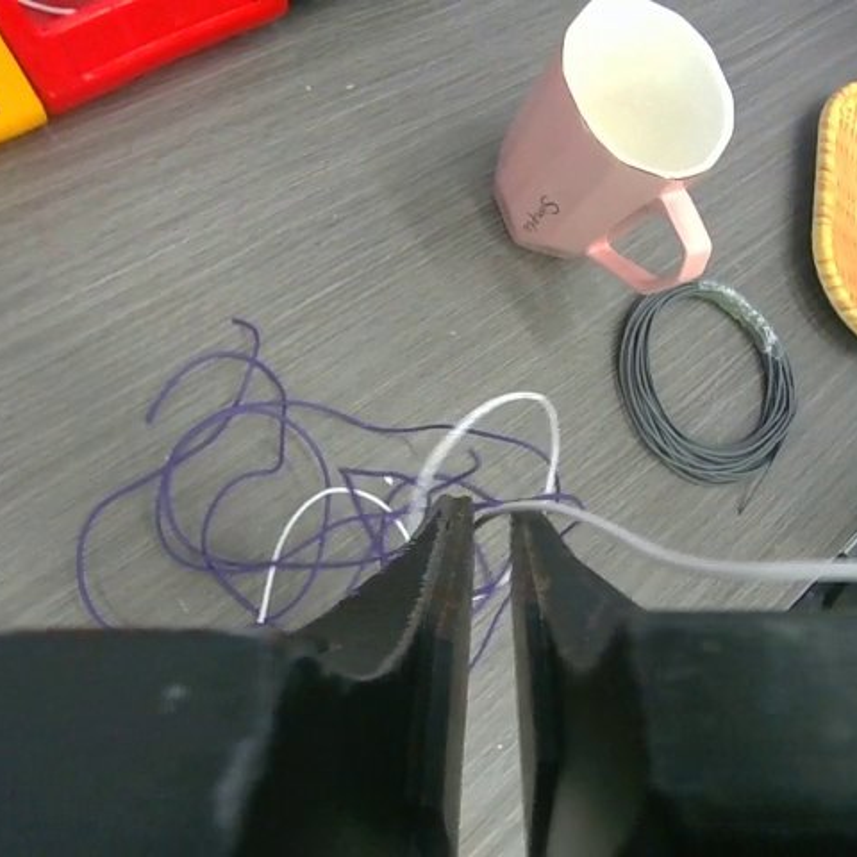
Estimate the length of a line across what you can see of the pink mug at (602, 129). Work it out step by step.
Physical size ≈ 8.2 cm
Edges: (528, 100), (705, 170)
Size in the image = √((705 − 528)² + (170 − 100)²) = 190 px
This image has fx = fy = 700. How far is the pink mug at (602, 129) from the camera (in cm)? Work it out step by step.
Distance from the camera = focal length × physical size ÷ size in the image = 700 × 8.2 ÷ 190 = 30.2 cm
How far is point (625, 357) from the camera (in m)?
0.383
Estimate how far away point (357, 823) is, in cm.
5.4
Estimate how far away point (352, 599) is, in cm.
9.1
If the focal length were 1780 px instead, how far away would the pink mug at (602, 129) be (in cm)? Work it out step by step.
Distance from the camera = focal length × physical size ÷ size in the image = 1780 × 8.2 ÷ 190 = 76.8 cm
